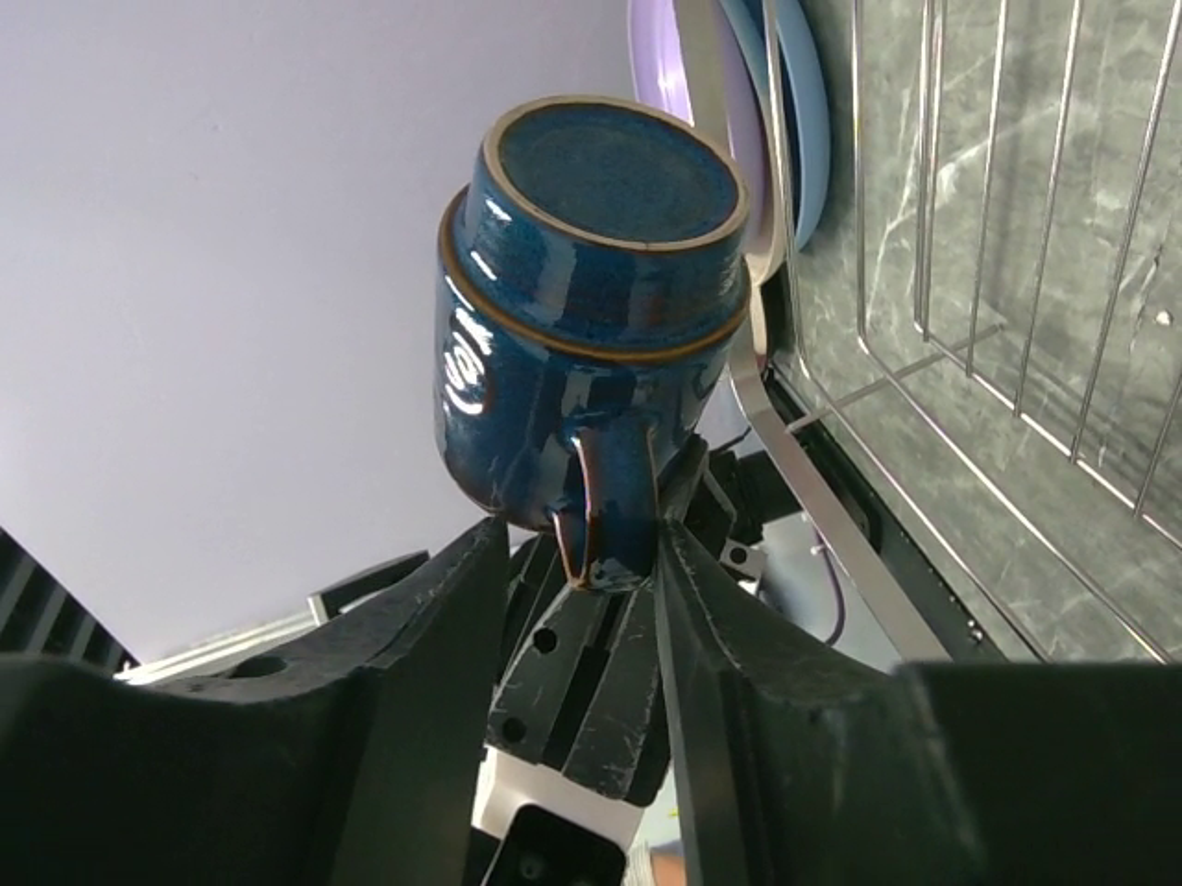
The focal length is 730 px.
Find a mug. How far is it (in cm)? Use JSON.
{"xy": [593, 294], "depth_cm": 12.5}
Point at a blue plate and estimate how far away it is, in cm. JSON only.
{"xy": [806, 111], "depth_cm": 38.1}
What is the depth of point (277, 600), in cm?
96.6
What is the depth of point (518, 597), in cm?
26.0
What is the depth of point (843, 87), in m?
0.39
